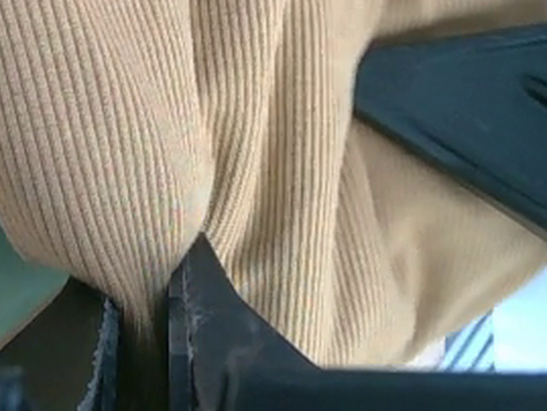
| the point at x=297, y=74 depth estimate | 14.5 centimetres |
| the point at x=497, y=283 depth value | 17.5 centimetres |
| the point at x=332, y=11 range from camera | 14.8 centimetres |
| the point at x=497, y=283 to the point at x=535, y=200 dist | 2.2 centimetres |
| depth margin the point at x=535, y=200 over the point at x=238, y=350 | 7.4 centimetres |
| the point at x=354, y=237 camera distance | 16.0 centimetres |
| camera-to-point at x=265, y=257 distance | 14.5 centimetres |
